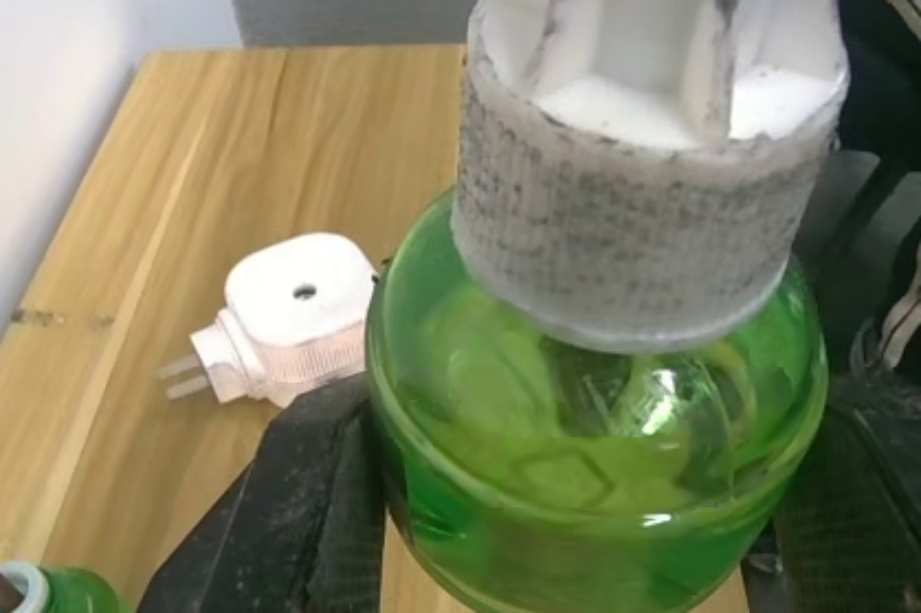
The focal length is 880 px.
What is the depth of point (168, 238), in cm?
41.4
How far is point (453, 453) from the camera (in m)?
0.072
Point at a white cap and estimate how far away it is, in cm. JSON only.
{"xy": [286, 337], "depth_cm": 32.2}
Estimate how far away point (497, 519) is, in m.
0.072
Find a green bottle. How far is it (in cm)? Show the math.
Pixel: (579, 491)
Edge pixels: (372, 391), (793, 474)
Size in pixels = √((793 - 372)² + (474 - 391)²) = 429 px
Physical size ≈ 3.7 cm
Distance = focal length · physical size / size in pixels = 880 · 3.7 / 429 = 7.6 cm
